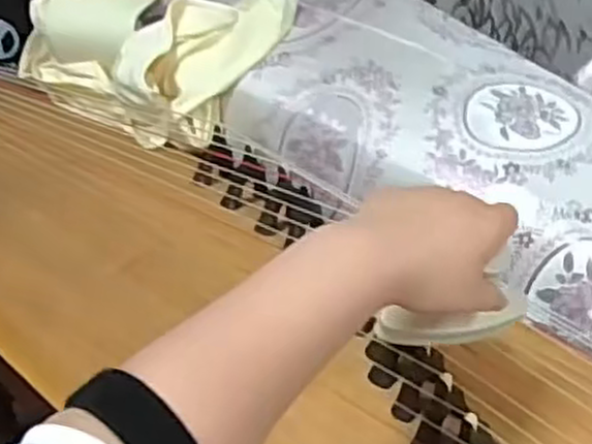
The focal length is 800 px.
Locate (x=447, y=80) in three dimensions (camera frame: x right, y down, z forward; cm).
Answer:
(15.1, -13.9, 79.0)

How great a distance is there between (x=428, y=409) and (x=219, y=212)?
31.2 cm

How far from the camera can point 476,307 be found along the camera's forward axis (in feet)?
1.387

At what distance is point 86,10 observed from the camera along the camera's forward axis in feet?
3.292

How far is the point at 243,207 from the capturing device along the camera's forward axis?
75.5 cm

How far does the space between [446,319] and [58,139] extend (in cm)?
56.3

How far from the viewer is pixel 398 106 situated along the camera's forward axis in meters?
0.793

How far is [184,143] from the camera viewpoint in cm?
90.6

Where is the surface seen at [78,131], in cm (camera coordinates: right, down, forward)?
(-23.8, -9.7, 91.3)

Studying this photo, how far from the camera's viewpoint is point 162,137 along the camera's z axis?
0.904 metres

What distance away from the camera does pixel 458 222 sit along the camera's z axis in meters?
0.402

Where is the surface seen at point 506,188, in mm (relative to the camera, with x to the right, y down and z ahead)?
(185, -29, 689)

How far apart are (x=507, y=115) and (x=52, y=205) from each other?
0.453 metres

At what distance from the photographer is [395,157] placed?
2.486 feet

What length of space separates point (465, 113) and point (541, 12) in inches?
41.23

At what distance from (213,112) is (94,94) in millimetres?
186

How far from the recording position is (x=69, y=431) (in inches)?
10.60

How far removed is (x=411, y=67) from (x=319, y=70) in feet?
0.343
